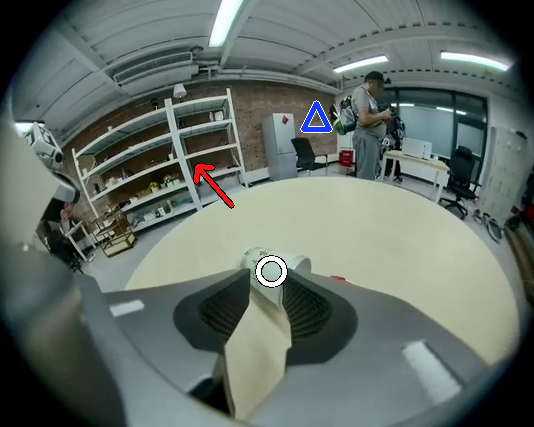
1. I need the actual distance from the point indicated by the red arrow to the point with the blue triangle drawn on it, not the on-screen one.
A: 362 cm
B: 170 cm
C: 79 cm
A
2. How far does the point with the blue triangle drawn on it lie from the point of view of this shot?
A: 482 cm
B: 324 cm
B
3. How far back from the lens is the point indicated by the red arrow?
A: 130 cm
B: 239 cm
B
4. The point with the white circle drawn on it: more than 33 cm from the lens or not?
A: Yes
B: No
B
